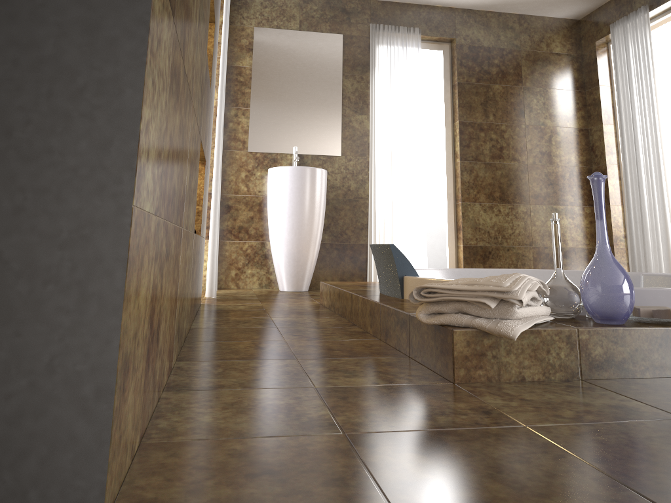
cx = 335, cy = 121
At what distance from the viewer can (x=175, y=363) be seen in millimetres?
1520

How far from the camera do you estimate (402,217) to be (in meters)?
4.66

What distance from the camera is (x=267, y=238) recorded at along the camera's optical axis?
446 centimetres

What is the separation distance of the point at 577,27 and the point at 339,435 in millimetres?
5231

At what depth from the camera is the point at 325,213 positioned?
15.1ft

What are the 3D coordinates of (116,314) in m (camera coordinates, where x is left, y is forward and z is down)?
(0.26, 0.68, 0.23)

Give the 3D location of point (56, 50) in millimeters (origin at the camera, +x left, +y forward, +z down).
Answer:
(363, 737, -92)

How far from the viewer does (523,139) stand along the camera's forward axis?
199 inches

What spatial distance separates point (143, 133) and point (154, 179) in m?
0.16

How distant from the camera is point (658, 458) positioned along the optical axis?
873 millimetres

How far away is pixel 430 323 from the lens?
4.73ft

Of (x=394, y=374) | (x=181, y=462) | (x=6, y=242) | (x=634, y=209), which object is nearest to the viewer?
(x=6, y=242)

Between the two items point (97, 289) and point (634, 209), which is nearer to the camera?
point (97, 289)

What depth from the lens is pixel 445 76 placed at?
5165 mm

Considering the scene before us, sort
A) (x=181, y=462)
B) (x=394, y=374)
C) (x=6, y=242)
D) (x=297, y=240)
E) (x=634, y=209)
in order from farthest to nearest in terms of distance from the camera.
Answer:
(x=634, y=209), (x=297, y=240), (x=394, y=374), (x=181, y=462), (x=6, y=242)

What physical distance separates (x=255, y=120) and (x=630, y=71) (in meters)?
3.10

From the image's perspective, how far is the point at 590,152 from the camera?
5159 millimetres

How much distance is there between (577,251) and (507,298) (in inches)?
158

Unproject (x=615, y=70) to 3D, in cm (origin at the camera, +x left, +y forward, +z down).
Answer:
(-238, 482, -43)

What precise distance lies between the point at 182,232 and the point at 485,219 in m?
3.75

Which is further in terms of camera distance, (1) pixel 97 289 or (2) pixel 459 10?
(2) pixel 459 10

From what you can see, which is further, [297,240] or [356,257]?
[356,257]

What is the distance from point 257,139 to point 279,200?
66 cm
